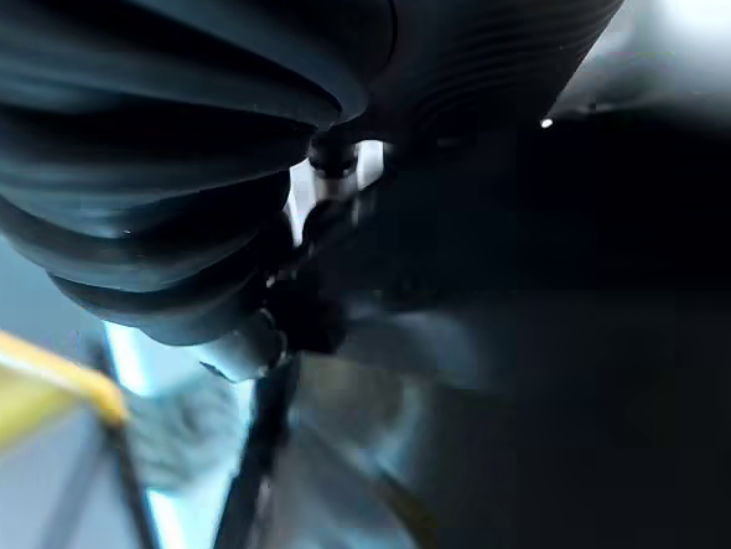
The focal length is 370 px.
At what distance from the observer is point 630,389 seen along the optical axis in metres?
0.069

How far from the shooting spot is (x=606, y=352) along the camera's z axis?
72mm

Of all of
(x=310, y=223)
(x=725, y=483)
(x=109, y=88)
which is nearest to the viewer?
(x=109, y=88)

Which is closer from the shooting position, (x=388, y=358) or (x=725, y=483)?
(x=725, y=483)

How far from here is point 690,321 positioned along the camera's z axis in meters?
0.067

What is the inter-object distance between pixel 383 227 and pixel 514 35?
4.4 centimetres

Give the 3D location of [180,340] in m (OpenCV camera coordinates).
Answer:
(-0.042, 0.015, 0.083)

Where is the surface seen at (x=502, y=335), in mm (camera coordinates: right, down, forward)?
(30, 13, 83)

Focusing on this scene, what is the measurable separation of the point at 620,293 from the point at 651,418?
2.2 cm

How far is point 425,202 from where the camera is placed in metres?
0.087

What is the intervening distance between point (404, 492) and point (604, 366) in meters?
0.058

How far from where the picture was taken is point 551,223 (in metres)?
0.079

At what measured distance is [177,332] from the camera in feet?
0.255

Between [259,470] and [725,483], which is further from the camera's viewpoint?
[259,470]

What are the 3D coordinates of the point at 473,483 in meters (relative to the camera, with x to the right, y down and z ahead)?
(0.023, 0.045, 0.081)

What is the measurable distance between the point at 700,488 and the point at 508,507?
3.1 cm

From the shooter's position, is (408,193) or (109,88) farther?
(408,193)

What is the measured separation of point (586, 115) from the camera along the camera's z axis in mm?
82

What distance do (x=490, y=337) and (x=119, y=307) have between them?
0.247 feet

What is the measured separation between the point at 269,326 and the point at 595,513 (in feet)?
0.269

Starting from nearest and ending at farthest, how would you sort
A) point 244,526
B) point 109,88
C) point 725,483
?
1. point 109,88
2. point 725,483
3. point 244,526

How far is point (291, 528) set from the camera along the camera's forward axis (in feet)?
0.509

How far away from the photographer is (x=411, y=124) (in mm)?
94
